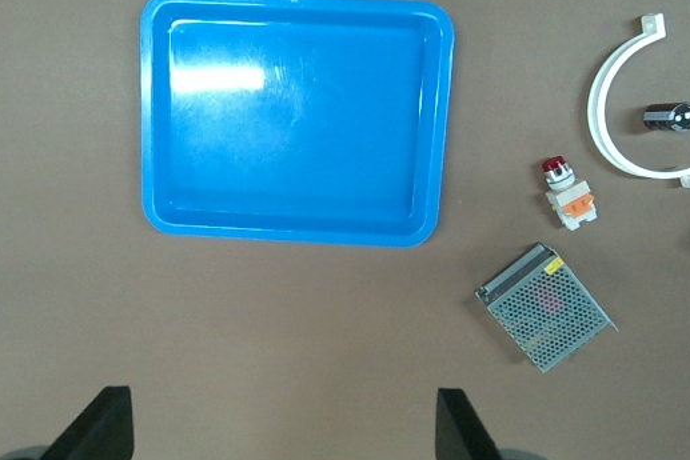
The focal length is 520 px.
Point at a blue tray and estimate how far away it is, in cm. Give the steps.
Location: (295, 110)
Edges: (142, 111), (445, 125)
Size in the image = sqrt((445 - 142)^2 + (125 - 111)^2) = 303 px
True size ≈ 33.4 cm
Depth = focal length * true size / size in the image = 520 * 33.4 / 303 = 57.3 cm
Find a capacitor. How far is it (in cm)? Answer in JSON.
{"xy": [673, 116], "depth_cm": 53.9}
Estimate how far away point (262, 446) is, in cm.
67.5
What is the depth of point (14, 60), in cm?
58.5
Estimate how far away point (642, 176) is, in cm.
59.9
